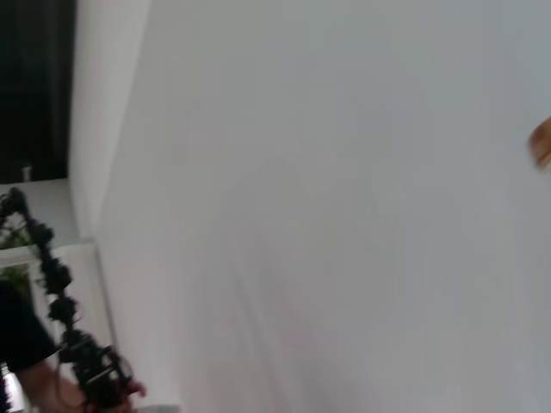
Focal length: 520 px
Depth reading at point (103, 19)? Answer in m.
1.89 m
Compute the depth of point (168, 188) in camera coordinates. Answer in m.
1.41 m
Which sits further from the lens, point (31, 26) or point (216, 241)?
point (31, 26)
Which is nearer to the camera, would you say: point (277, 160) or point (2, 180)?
point (277, 160)
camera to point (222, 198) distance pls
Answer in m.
1.07 m
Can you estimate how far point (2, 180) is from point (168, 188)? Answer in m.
2.90 m
